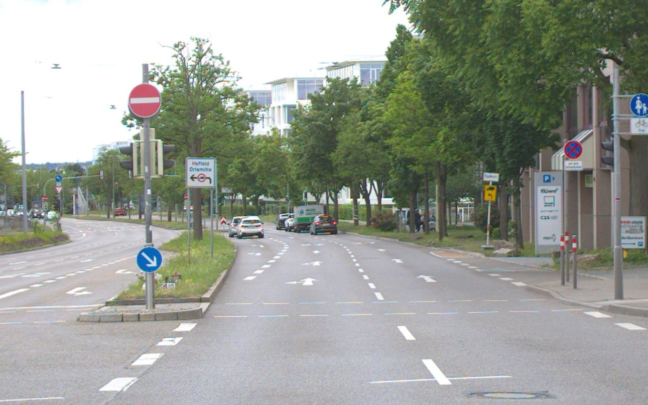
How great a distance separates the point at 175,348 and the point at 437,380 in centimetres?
547

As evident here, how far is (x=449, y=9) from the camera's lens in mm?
47636

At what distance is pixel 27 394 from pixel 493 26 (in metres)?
33.1

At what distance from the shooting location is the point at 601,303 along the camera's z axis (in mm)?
30079

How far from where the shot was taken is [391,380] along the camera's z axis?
17011mm

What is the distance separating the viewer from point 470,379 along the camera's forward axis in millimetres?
16951

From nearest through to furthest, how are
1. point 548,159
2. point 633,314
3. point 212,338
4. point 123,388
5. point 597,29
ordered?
1. point 123,388
2. point 212,338
3. point 633,314
4. point 597,29
5. point 548,159

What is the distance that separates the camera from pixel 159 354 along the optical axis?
67.4 feet

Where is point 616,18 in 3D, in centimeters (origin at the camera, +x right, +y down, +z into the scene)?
(732, -458, 4308)

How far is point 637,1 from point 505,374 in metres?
30.7

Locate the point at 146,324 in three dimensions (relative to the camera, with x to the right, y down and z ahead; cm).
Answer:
(-267, 183, 2583)

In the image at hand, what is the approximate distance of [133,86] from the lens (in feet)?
98.8

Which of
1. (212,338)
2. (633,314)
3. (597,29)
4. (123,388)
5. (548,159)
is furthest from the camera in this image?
(548,159)

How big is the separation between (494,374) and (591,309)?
40.4 ft

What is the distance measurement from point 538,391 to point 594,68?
29.2m

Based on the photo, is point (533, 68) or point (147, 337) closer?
point (147, 337)

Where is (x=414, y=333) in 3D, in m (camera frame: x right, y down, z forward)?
(1.25, 1.79, 23.64)

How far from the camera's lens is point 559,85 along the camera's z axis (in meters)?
46.6

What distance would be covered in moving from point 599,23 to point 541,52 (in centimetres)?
258

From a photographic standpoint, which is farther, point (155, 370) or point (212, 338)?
point (212, 338)

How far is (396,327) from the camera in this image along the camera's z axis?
24829mm

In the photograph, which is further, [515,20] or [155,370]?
[515,20]

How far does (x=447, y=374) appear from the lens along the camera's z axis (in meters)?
17.4
